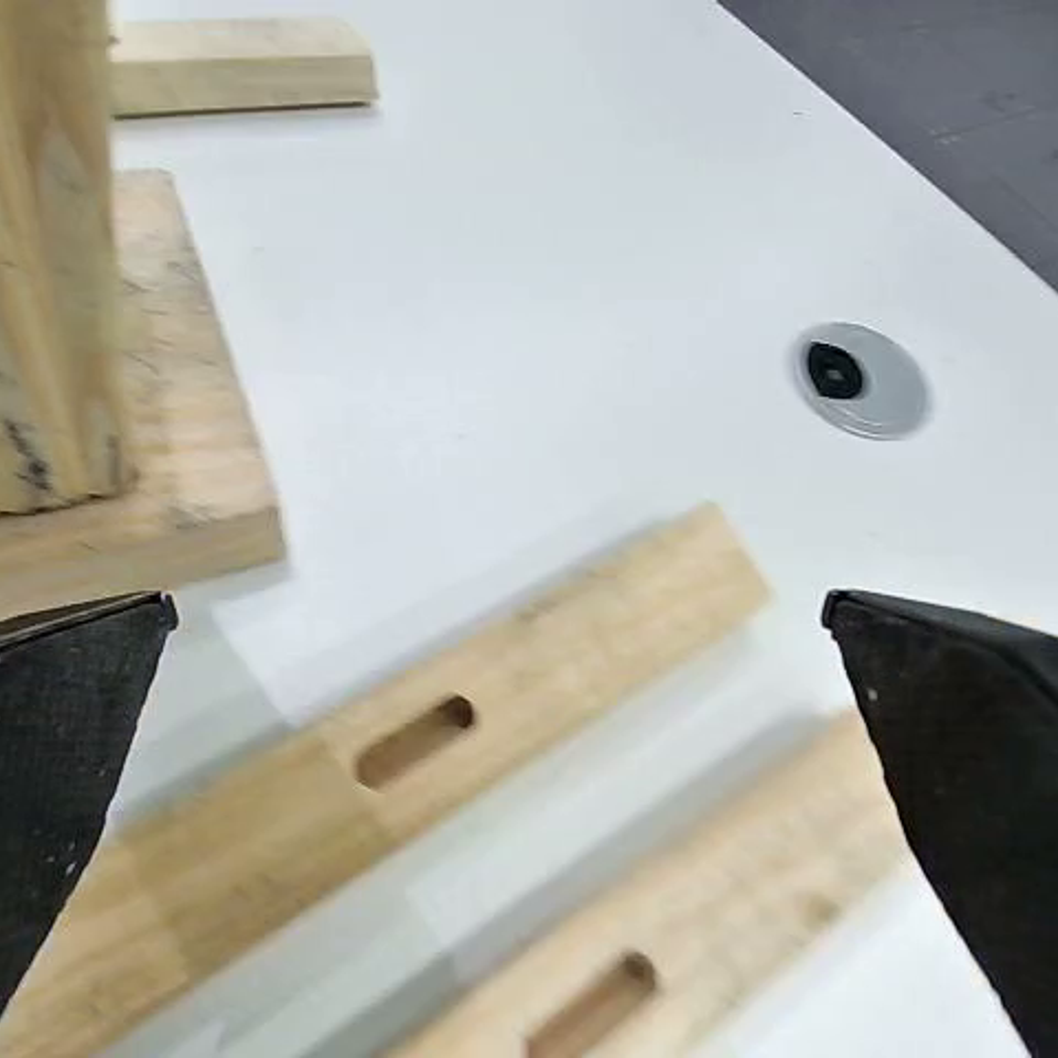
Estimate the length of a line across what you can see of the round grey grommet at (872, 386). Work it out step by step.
Actual size ≈ 5.5 cm
Opposite edges: (797, 349), (927, 414)
Size in the image = √((927 − 797)² + (414 − 349)²) = 145 px
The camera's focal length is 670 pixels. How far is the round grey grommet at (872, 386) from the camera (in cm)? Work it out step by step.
Depth = focal length × actual size / size in the image = 670 × 5.5 / 145 = 25.4 cm
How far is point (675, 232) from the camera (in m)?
0.28
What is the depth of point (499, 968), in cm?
15.5
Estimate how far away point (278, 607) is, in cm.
18.2
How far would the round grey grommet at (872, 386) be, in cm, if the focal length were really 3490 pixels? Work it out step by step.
Depth = focal length × actual size / size in the image = 3490 × 5.5 / 145 = 132.4 cm
